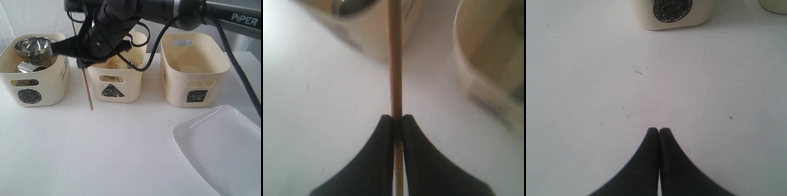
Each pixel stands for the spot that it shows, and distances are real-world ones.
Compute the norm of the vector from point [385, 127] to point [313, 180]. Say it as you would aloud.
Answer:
Twenty-nine centimetres
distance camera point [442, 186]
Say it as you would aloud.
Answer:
Six centimetres
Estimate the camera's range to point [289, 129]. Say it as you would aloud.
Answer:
Thirty-seven centimetres
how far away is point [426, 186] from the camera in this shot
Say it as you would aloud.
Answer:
Six centimetres
